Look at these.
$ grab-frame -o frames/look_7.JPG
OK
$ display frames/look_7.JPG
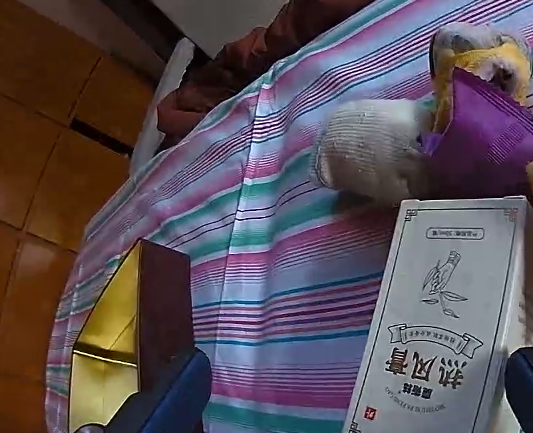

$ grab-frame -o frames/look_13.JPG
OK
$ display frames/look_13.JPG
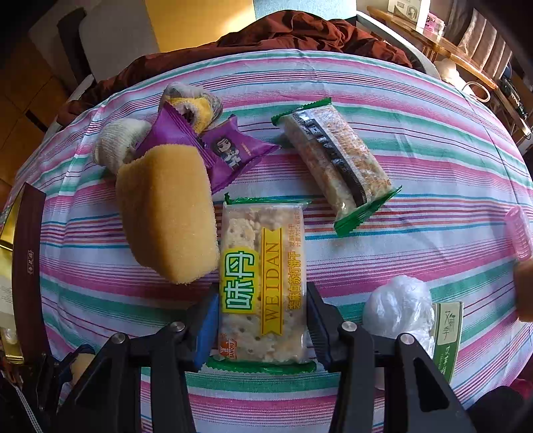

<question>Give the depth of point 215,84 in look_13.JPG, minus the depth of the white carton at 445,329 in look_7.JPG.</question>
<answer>0.077 m</answer>
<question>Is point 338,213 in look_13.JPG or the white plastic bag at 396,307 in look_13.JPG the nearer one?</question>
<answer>the white plastic bag at 396,307 in look_13.JPG</answer>
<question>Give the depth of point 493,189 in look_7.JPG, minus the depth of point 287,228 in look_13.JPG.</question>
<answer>0.031 m</answer>
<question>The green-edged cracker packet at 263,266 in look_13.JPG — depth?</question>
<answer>0.107 m</answer>
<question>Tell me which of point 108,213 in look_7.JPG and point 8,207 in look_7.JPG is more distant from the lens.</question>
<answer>point 8,207 in look_7.JPG</answer>
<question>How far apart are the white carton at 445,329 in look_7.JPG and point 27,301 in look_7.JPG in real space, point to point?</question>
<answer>1.165 m</answer>
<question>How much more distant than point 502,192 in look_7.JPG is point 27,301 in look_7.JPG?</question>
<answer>0.852 m</answer>
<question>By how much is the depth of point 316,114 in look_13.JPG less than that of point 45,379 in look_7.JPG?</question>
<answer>0.800 m</answer>
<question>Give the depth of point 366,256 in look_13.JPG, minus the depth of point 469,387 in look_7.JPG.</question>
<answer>0.021 m</answer>
